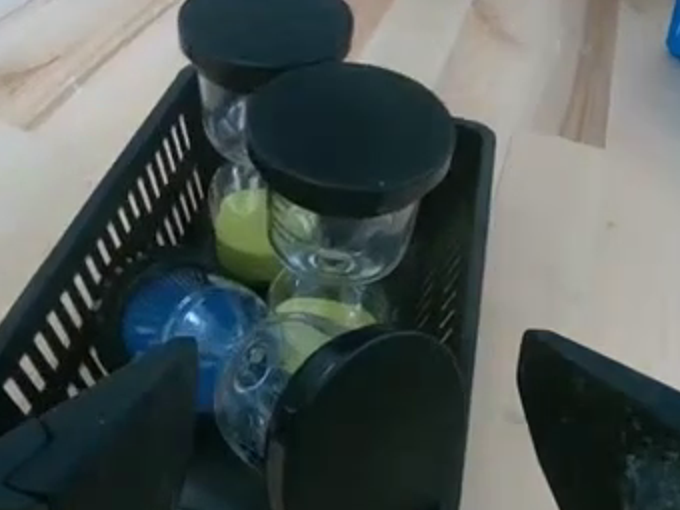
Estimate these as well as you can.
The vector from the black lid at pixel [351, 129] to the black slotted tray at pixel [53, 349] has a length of 97 mm.
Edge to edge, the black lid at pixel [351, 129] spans 43 mm.
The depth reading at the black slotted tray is 170 mm.
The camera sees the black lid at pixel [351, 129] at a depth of 139 mm.
